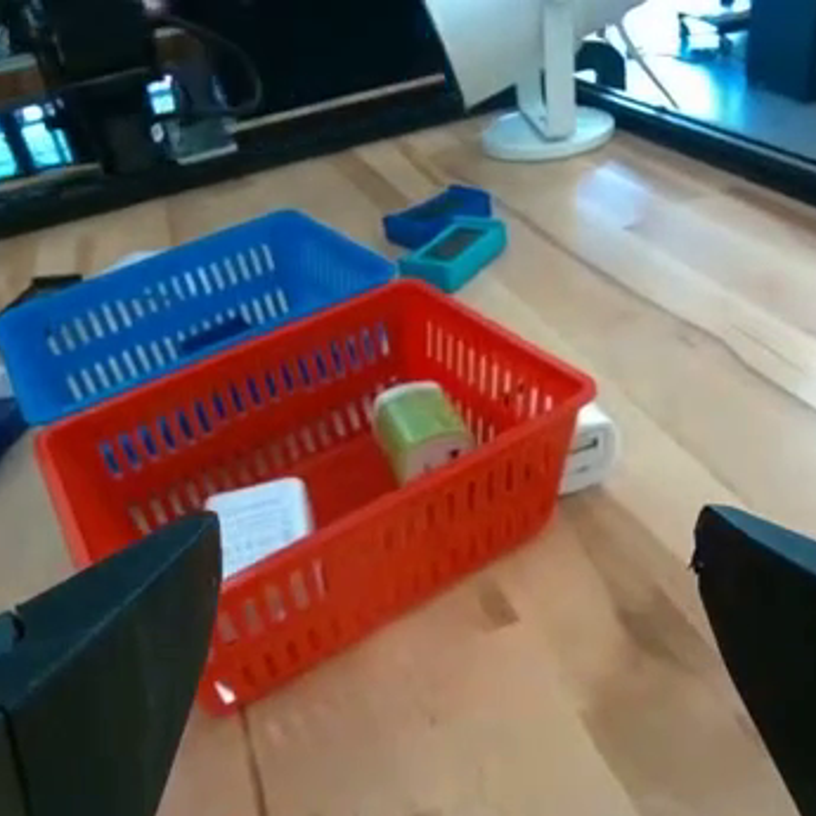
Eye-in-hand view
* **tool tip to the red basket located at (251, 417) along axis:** 18.6 cm
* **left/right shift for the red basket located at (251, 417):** left by 7.0 cm
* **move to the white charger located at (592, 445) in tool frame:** right by 5.5 cm, then down by 4.7 cm, then forward by 15.7 cm
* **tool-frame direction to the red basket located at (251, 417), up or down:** down
